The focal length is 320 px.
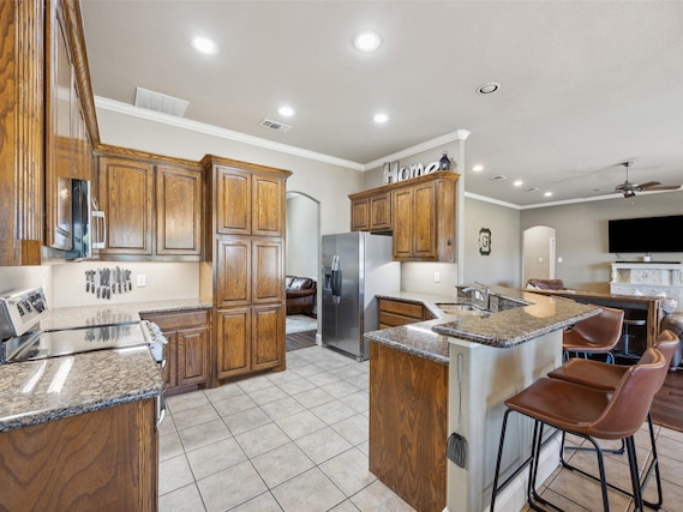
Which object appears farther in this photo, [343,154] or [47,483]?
[343,154]

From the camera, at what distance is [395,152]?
4.69 meters

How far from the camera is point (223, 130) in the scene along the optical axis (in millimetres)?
3930

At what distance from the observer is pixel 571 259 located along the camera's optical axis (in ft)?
27.4

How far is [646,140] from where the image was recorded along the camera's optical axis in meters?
4.17

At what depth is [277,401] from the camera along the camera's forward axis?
3.06 meters

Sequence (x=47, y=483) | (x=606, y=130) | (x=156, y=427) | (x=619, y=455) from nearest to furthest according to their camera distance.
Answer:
(x=47, y=483), (x=156, y=427), (x=619, y=455), (x=606, y=130)

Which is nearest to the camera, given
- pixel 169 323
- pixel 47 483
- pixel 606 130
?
pixel 47 483

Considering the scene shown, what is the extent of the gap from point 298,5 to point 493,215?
7.90 m

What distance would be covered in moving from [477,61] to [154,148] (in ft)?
10.8

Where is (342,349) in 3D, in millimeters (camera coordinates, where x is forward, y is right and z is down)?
(4500, 21, 1309)

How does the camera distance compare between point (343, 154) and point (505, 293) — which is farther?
point (343, 154)

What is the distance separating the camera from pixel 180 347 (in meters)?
3.15

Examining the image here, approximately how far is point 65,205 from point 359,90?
255 centimetres

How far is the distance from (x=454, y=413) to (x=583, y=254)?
8.81 meters

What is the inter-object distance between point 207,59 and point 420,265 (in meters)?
3.36

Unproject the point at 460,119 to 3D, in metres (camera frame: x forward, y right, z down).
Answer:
(3.59, 1.34, -1.53)

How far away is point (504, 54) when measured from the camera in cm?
243

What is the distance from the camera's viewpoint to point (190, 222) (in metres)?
3.47

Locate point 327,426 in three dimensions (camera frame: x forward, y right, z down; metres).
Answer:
(2.62, -0.11, 1.38)

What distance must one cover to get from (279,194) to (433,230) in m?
1.90

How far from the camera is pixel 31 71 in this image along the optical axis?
0.91 metres

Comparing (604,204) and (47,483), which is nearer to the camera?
(47,483)
